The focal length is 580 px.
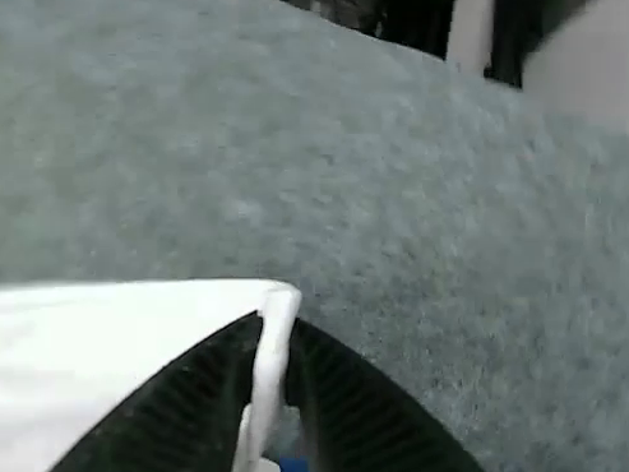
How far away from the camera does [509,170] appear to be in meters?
0.285

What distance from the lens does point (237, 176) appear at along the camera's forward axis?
0.255 m

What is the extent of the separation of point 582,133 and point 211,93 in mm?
189

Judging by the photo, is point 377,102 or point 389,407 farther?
point 377,102

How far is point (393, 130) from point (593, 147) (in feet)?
0.357

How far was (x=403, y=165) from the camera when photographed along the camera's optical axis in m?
0.272

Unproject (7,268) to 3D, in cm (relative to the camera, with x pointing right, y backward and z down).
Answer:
(-11.9, -22.5, 1.3)

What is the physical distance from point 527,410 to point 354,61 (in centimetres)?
17.9

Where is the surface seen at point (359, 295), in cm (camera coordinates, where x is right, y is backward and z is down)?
(1.9, -24.9, 2.6)

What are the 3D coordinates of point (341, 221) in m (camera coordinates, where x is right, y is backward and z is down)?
(0.012, -0.258, -0.007)

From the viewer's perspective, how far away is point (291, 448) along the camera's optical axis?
22.5 cm

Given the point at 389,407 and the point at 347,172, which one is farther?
the point at 347,172

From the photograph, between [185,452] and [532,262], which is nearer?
[185,452]

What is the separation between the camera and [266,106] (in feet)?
0.876

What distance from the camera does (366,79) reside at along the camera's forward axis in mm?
281

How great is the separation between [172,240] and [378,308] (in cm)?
9.2

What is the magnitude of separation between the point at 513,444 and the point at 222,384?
0.595 feet

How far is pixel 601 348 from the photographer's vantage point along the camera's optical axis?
26.8cm

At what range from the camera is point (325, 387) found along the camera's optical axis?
110mm

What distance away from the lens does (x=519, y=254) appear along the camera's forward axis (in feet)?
0.896
